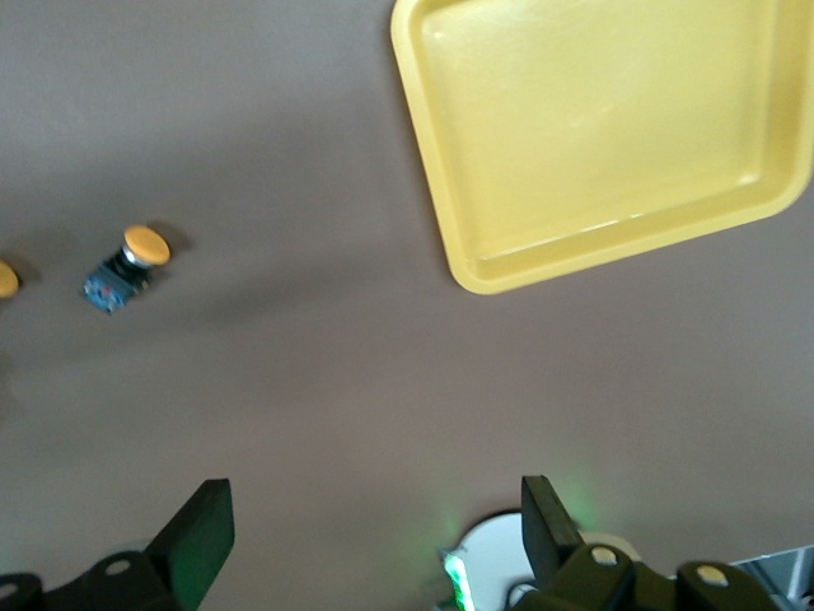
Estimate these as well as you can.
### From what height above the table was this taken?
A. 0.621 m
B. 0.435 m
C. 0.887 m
B

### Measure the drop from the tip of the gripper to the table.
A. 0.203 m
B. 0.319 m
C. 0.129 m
B

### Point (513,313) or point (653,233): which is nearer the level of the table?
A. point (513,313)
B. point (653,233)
A

